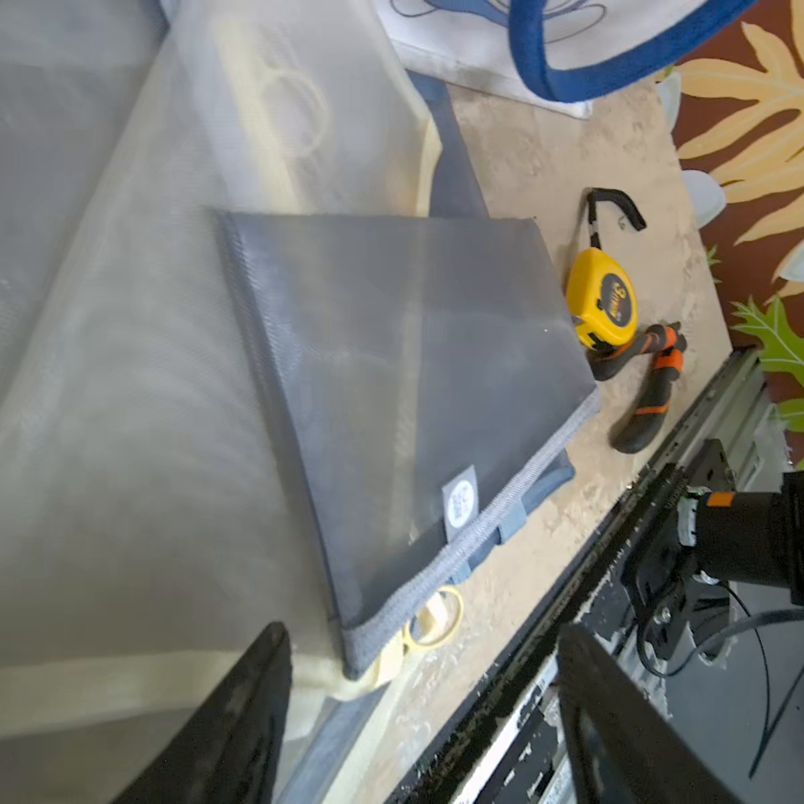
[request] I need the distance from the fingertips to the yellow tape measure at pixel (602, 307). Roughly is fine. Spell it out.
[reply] Ten inches
